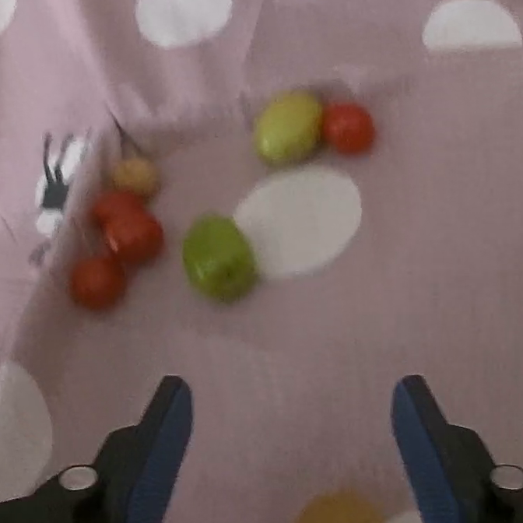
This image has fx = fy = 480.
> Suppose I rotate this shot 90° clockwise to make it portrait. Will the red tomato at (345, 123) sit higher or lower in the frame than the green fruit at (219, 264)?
Lower.
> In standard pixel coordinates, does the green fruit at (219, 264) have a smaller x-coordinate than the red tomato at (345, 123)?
Yes.
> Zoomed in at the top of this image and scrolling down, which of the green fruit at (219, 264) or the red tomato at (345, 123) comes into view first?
The red tomato.
